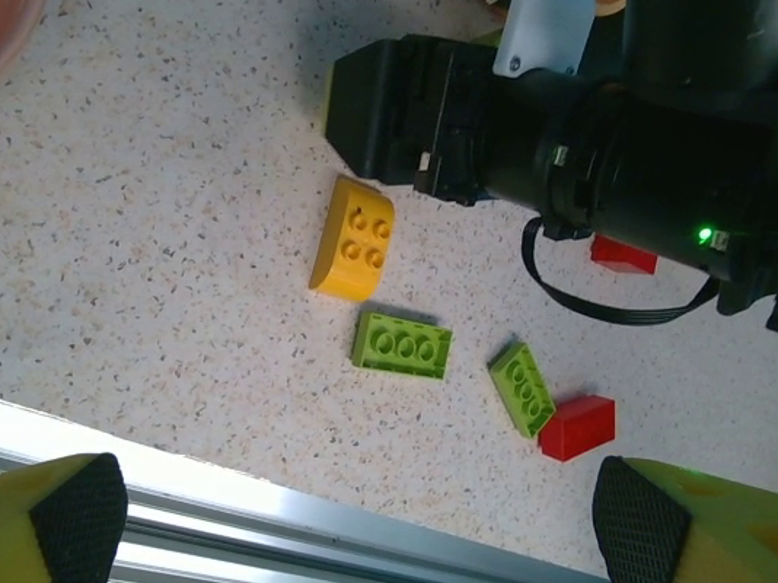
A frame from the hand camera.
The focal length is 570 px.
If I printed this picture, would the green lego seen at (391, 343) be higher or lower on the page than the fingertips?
The green lego seen at (391, 343) is higher in the picture.
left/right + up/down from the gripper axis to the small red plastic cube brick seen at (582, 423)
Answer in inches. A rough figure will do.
The in-plane displacement from the gripper axis to the small red plastic cube brick seen at (582, 423) amounts to 6 in to the right and 8 in down.
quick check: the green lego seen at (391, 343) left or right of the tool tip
Should be right.
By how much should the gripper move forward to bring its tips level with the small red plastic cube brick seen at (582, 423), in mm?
Roughly 255 mm.
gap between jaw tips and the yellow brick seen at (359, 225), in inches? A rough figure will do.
The yellow brick seen at (359, 225) is 8 in away.
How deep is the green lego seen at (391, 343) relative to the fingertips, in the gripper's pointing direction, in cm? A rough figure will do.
About 21 cm, forward only.
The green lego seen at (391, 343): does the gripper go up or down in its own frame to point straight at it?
In the gripper frame, pointing straight at the green lego seen at (391, 343) requires the gripper to move down.
